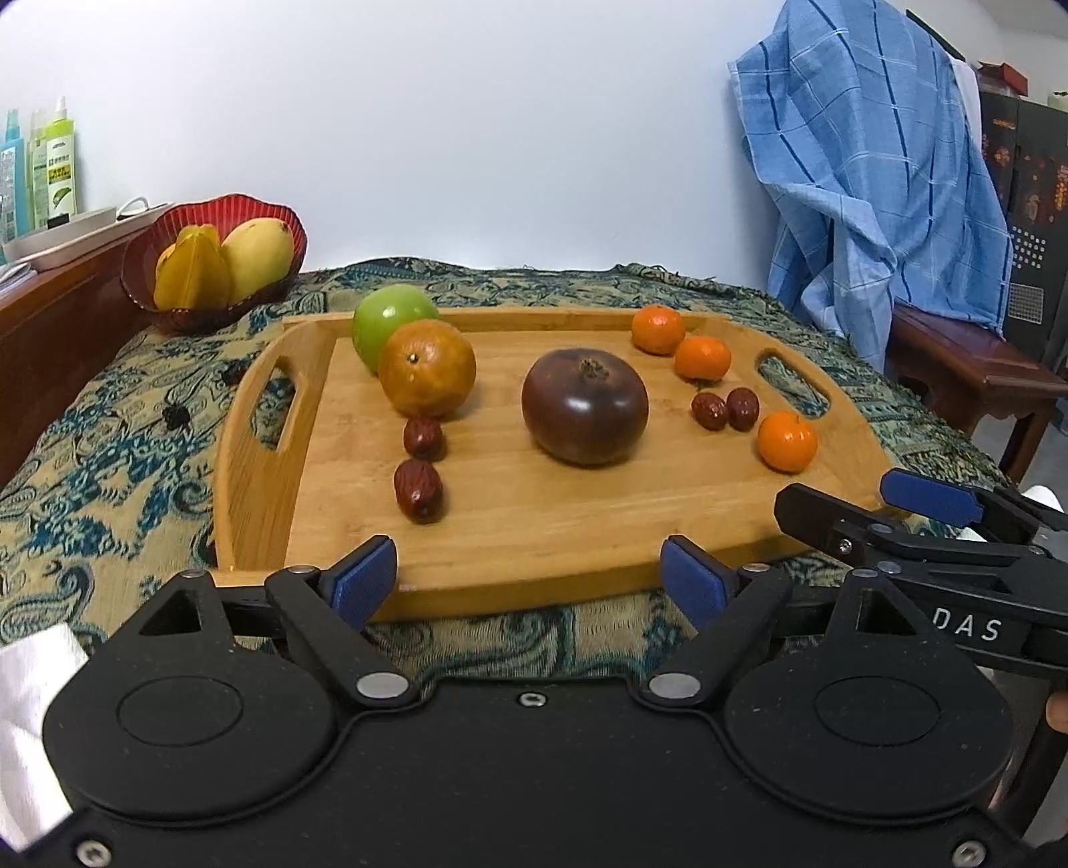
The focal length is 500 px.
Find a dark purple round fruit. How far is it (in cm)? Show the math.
Pixel: (585, 408)
Edges: (521, 397), (648, 418)
Span in pixels = sqrt((648 - 521)**2 + (418 - 397)**2) = 129 px
Physical span ~ 6.5 cm
Depth = focal length * physical span / span in pixels = 500 * 6.5 / 129 = 25.2 cm
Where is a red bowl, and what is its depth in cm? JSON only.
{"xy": [214, 314], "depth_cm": 39.9}
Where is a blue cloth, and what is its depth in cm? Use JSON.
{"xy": [868, 167], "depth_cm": 55.2}
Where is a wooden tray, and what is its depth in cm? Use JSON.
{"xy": [568, 535], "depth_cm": 21.5}
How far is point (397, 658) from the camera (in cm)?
16.3
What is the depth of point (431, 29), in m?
0.526
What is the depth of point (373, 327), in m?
0.288
